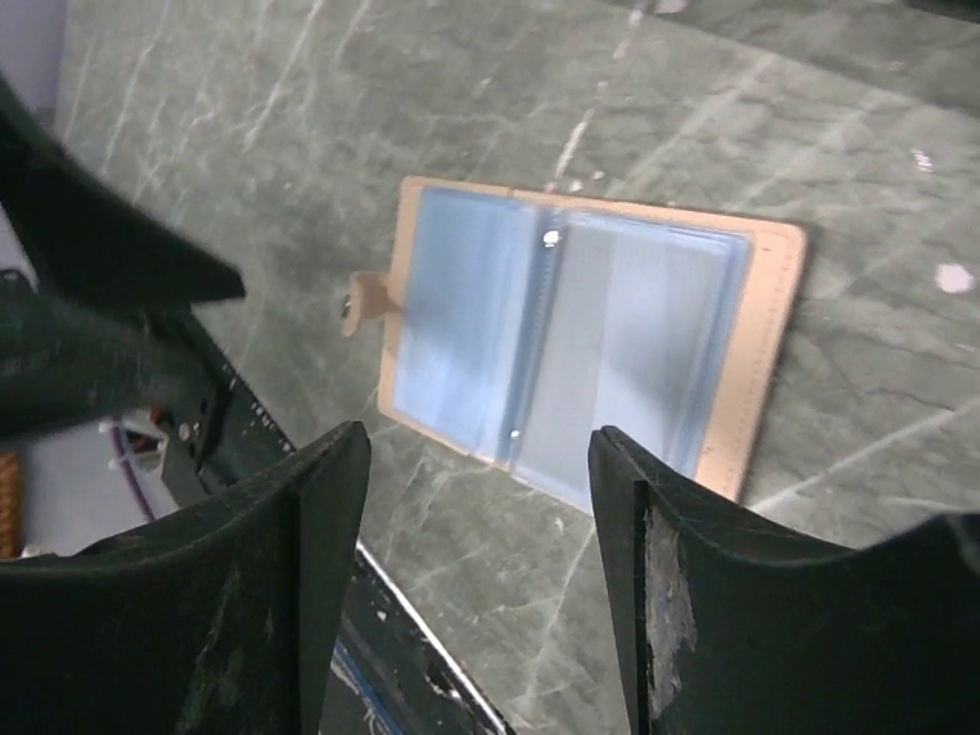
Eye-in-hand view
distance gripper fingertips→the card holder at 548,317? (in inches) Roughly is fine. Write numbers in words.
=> three inches
